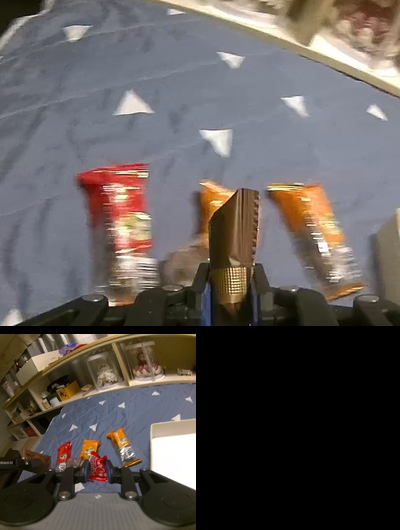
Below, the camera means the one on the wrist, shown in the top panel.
The 3D distance between the spot at (287, 149) and the low shelf located at (327, 48) comes to 31 centimetres.
The low shelf located at (327, 48) is farther from the camera than the white box located at (394, 246) by 28 centimetres.
The spot at (352, 25) is at a depth of 61 centimetres.
Taking the spot at (10, 136) as the reference, the spot at (287, 149) is farther away by 11 centimetres.
For the red packet located at (122, 216) versus the spot at (37, 305), the deeper object is the red packet located at (122, 216).
The spot at (330, 222) has a depth from the camera of 35 centimetres.
